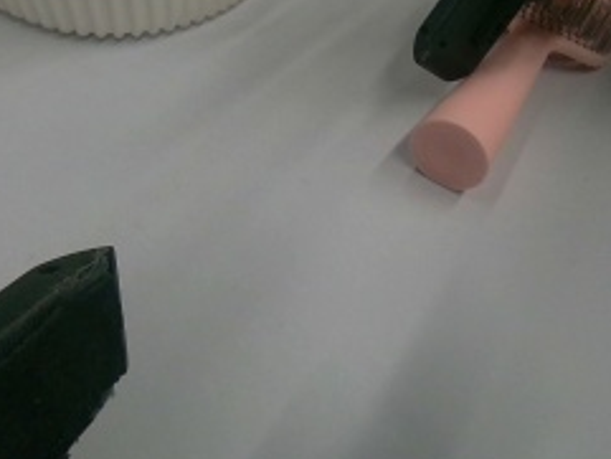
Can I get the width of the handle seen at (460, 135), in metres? 0.027 m
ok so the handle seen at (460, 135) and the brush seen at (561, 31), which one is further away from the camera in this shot The brush
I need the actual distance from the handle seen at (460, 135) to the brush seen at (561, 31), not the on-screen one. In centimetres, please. 10.0 cm
